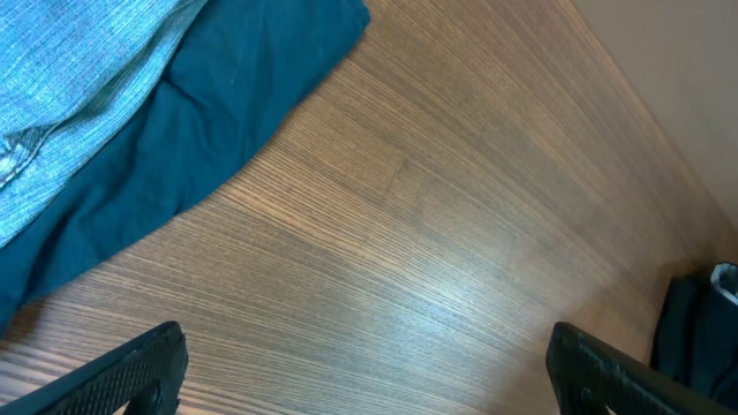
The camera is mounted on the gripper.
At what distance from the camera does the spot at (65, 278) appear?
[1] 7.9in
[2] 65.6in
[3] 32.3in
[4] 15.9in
[1] 7.9in
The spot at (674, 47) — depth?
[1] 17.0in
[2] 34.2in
[1] 17.0in
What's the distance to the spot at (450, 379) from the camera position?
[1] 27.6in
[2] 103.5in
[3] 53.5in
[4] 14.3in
[4] 14.3in
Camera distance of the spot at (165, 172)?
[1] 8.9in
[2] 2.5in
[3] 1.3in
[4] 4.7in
[1] 8.9in
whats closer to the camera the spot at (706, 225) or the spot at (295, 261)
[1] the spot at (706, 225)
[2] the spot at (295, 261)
[2] the spot at (295, 261)
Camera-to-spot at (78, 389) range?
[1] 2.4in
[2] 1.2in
[1] 2.4in
